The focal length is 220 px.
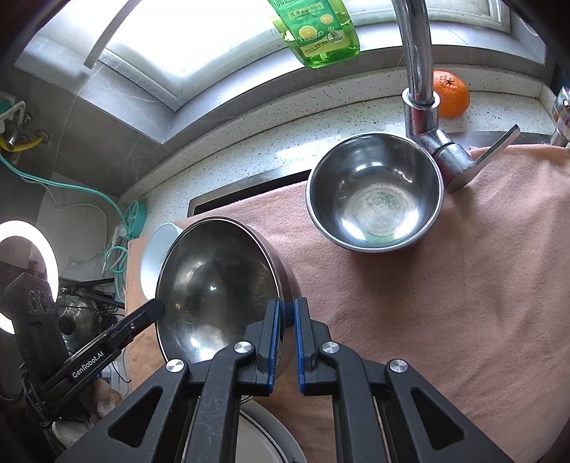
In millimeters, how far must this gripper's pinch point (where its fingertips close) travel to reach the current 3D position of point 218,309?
83

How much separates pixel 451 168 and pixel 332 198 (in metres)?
0.114

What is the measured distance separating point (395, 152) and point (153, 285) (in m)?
0.337

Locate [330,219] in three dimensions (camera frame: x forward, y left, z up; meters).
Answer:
(0.184, -0.038, 0.024)

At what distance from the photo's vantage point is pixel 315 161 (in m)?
0.288

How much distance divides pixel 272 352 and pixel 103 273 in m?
0.684

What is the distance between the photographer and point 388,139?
15.9 cm

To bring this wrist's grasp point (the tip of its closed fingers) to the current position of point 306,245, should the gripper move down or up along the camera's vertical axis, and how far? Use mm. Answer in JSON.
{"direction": "up", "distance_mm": 38}

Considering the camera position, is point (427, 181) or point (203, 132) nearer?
point (427, 181)

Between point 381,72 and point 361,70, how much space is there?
0.029 metres

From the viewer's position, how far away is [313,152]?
0.963 ft

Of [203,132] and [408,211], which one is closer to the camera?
[408,211]

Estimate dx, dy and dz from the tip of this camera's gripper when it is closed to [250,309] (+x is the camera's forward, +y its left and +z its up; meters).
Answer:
(0.041, 0.030, -0.013)

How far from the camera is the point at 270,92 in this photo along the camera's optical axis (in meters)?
0.279

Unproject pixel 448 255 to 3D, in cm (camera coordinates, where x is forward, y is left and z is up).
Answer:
(15.7, -14.3, -0.7)

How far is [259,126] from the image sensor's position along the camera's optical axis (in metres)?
0.338

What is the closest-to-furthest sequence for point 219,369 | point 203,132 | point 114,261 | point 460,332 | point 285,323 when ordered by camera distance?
1. point 219,369
2. point 285,323
3. point 460,332
4. point 203,132
5. point 114,261

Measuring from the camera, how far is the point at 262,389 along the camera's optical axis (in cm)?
6.5

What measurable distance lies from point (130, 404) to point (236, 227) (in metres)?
0.139

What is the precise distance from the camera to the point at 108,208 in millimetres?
532

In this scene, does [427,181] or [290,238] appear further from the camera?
[290,238]

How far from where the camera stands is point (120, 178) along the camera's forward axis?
466 mm

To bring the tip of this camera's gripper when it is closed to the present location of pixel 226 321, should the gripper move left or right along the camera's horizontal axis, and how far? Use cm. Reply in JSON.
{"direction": "left", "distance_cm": 5.3}

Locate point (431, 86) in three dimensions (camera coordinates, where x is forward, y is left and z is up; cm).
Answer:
(11.0, -11.5, 12.9)

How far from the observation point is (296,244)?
231 mm

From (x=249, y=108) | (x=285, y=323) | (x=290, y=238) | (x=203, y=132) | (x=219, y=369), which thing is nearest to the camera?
(x=219, y=369)

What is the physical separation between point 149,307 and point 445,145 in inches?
11.87
